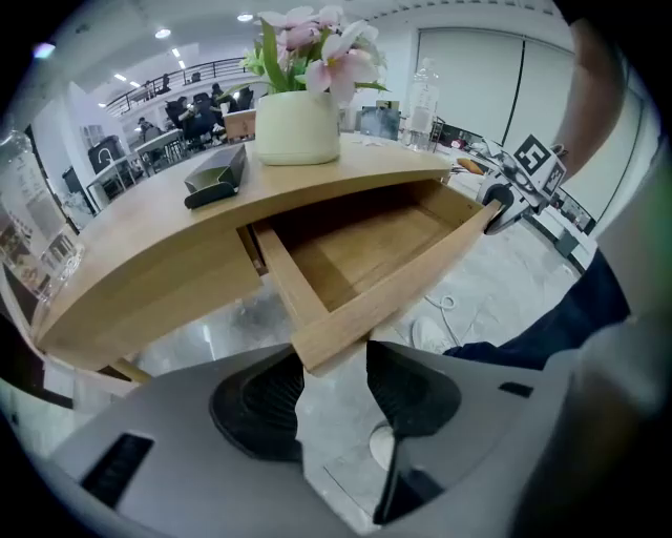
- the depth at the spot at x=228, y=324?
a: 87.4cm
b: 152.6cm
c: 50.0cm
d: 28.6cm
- c
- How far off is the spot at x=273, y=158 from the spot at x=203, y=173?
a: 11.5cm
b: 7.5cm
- b
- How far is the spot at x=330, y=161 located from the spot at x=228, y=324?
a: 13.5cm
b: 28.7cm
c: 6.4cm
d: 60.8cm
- d
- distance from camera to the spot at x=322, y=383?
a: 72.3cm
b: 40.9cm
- b
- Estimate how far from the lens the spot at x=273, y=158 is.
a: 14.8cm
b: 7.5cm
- a
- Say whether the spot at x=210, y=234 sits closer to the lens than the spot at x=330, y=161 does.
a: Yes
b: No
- a
